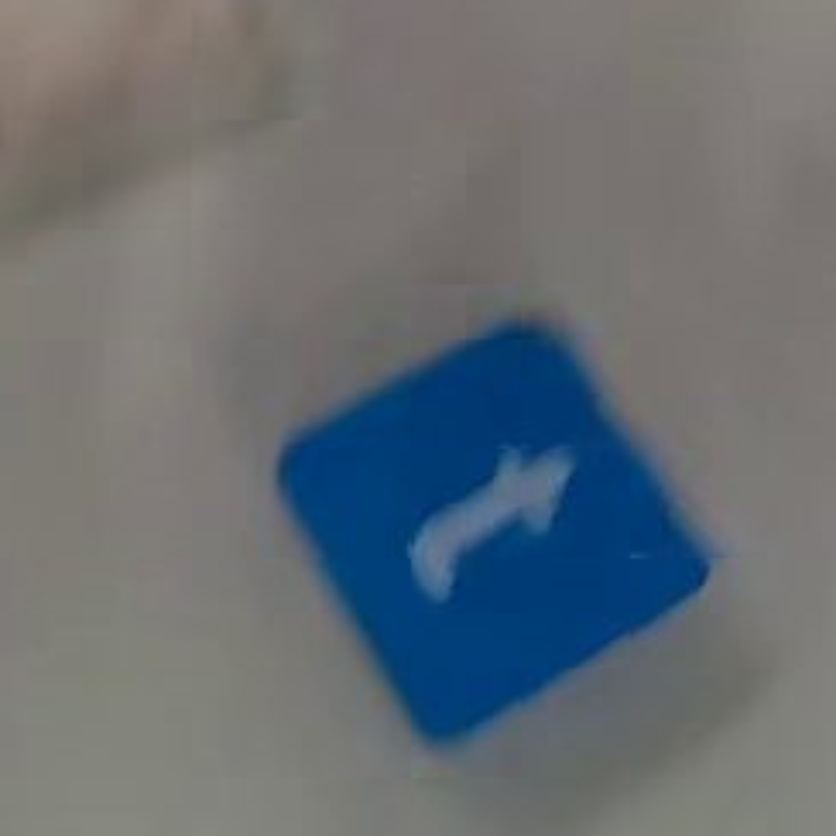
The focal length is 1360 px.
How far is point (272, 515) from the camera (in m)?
0.134
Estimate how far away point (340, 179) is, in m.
0.149
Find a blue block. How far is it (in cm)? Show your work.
Location: (498, 539)
Opposite edges: (405, 376), (574, 663)
Apparent size = sqrt((574 - 405)^2 + (663 - 376)^2) = 333 px
True size: about 3.2 cm
Depth = focal length * true size / apparent size = 1360 * 3.2 / 333 = 13.1 cm
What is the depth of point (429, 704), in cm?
12.2
